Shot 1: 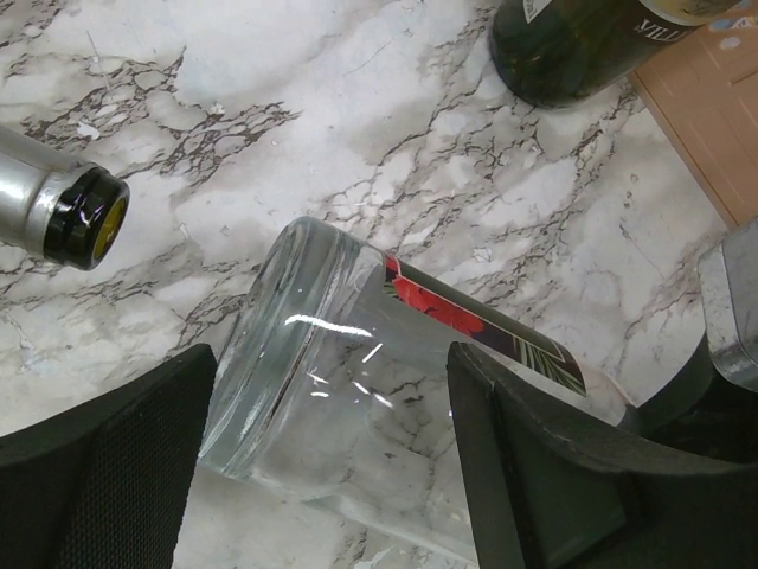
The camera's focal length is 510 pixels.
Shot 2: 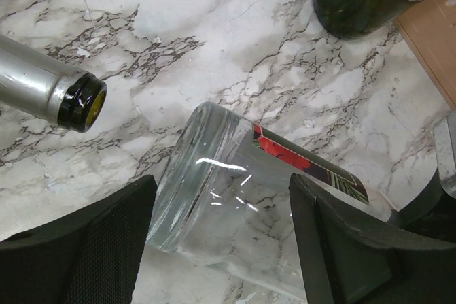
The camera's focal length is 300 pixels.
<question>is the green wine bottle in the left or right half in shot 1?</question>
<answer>right</answer>
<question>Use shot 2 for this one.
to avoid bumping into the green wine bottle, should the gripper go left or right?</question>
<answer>left</answer>
